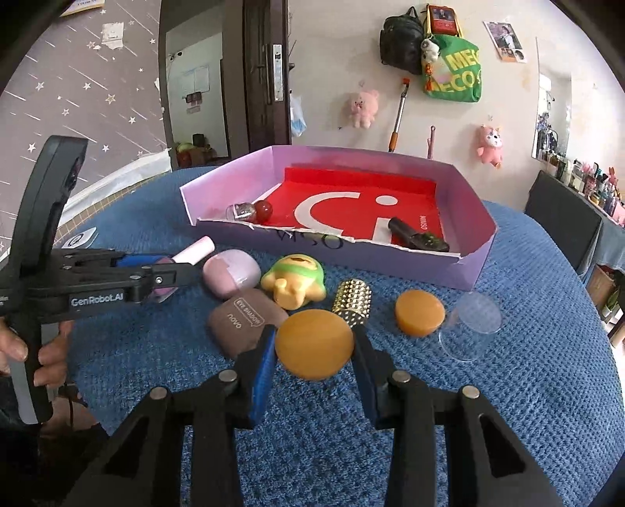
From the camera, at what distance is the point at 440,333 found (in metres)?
0.155

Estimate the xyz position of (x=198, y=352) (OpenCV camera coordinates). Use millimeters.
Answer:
(-81, 58, 149)

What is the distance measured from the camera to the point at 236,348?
135 millimetres

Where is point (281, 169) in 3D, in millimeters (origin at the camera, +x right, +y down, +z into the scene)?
(-57, -183, 404)

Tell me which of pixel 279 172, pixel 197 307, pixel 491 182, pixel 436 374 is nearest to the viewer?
pixel 436 374

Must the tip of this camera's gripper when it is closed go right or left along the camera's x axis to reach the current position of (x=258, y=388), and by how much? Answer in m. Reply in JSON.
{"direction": "left", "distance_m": 0.020}

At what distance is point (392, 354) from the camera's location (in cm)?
14.6

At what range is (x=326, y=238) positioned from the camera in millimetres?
192

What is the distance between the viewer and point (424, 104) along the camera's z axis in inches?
38.19

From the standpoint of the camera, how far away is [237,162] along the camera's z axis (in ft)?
1.021

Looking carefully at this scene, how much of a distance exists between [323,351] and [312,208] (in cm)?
24.6

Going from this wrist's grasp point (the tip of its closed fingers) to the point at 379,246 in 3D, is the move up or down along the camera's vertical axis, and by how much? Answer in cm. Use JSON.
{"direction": "up", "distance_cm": 5.5}

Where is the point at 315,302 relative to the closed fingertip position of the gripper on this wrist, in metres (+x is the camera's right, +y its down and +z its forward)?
(0.001, -0.012, 0.055)

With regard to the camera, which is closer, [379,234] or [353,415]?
[353,415]

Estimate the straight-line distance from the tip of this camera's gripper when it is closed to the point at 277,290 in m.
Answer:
0.046

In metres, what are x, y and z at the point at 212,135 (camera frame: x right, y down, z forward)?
(-1.808, -2.430, 3.546)

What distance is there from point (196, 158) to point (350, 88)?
11.849 feet

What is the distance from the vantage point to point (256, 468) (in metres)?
0.091

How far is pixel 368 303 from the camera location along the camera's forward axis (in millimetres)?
160

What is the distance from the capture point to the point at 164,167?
731mm

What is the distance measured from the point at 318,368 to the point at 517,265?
0.279 metres

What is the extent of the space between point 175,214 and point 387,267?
0.334 meters

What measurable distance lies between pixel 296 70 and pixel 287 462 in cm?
166.2

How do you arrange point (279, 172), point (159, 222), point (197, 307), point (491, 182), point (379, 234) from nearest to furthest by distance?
point (197, 307)
point (379, 234)
point (159, 222)
point (279, 172)
point (491, 182)

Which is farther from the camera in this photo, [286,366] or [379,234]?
[379,234]

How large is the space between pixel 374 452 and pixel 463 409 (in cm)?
6.8

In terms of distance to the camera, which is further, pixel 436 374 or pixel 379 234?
pixel 379 234
